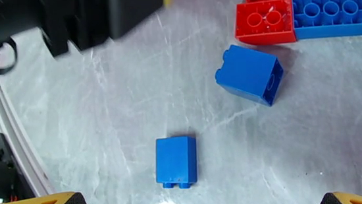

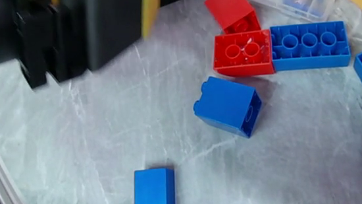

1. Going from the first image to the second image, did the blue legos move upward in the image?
no
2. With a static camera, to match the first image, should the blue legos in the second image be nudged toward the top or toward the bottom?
toward the top
